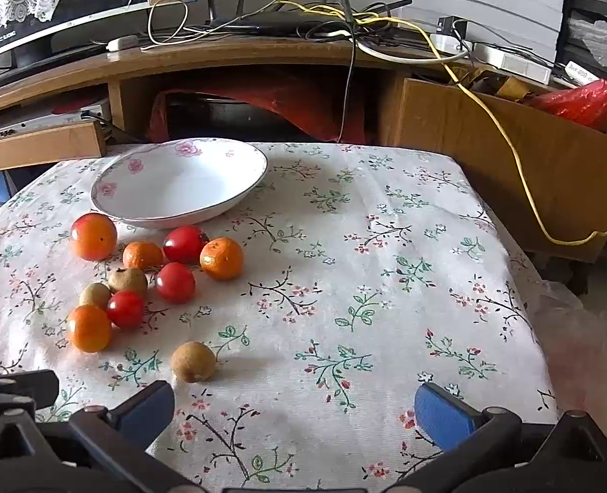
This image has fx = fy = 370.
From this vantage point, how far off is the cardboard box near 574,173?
About 0.453 metres.
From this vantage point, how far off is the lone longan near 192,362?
About 0.199 metres.
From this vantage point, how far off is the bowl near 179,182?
About 0.395 metres.
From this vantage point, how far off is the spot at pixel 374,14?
About 0.567 metres.
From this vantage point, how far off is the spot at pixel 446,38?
About 0.546 metres.
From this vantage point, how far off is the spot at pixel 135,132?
About 0.528 metres.
